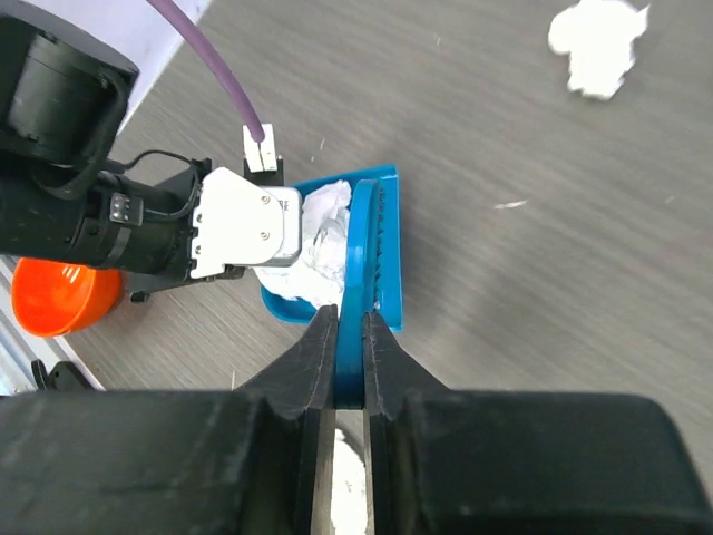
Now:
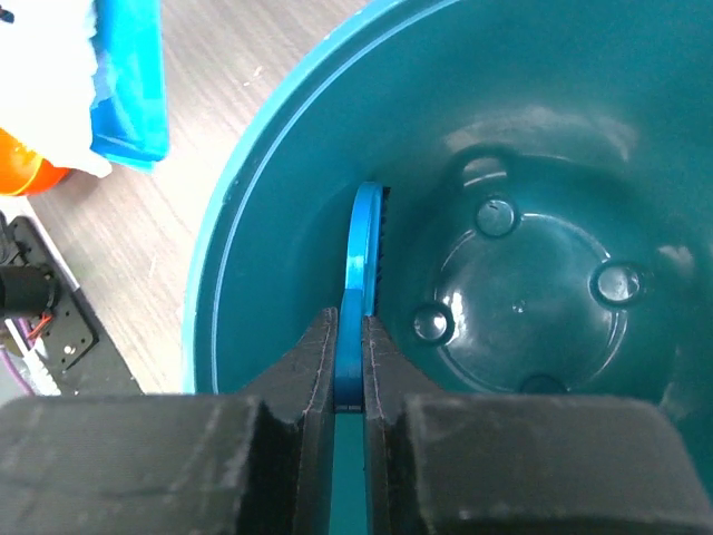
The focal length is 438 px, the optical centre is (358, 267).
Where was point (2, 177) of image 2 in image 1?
[44, 317]
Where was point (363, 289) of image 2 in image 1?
moved
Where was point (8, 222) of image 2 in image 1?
[48, 371]
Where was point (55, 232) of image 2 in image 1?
[105, 371]
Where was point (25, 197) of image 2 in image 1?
[66, 338]
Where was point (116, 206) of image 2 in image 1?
[177, 323]
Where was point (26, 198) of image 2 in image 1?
[66, 340]
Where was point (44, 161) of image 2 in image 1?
[95, 284]
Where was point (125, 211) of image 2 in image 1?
[189, 326]
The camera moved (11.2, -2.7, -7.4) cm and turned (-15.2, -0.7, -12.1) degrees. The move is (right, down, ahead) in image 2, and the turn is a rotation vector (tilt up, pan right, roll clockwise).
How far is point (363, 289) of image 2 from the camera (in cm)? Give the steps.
In image 1: it moved, so can't triangulate
Estimated depth ~ 13.4 cm
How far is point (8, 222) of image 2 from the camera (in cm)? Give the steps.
In image 1: (48, 371)
Lens distortion: small
With the camera's turn undone = (48, 371) rotated by (15.2, 0.7, 12.1) degrees = (56, 188)
Parallax in x = 56 - 8 = 48 px
Pixels from centre = 56 - 358 = -302 px
Depth = (focal length * move right - pixels from centre * move ahead) / parallax = (438 * 11.2 - (-302) * (-7.4)) / 48 = (4905.6 - 2234.8) / 48 = 2670.8 / 48 = 55.6 cm
